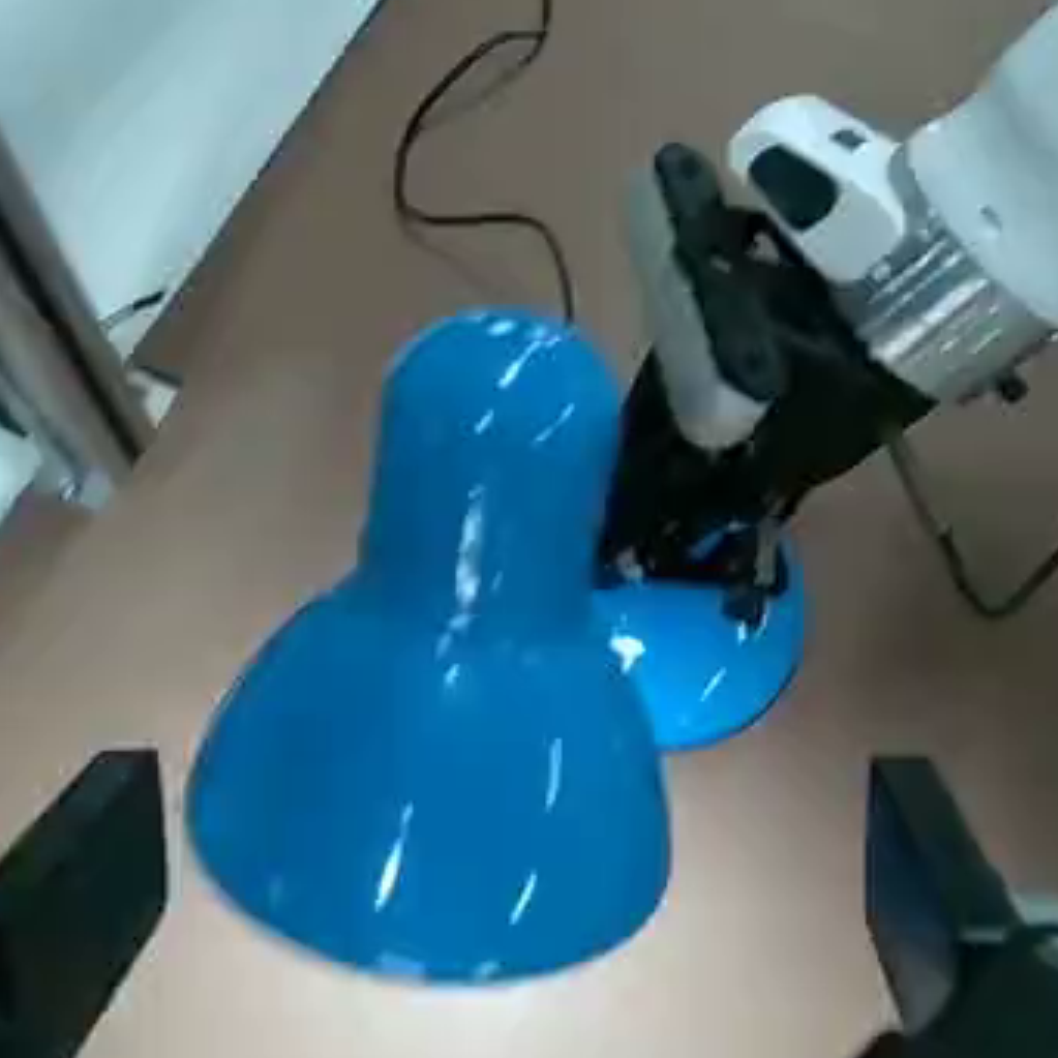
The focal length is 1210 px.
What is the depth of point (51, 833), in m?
0.118
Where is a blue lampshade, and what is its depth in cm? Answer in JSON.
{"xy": [426, 792], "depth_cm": 22.5}
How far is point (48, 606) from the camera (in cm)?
55.8
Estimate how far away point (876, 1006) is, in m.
0.502
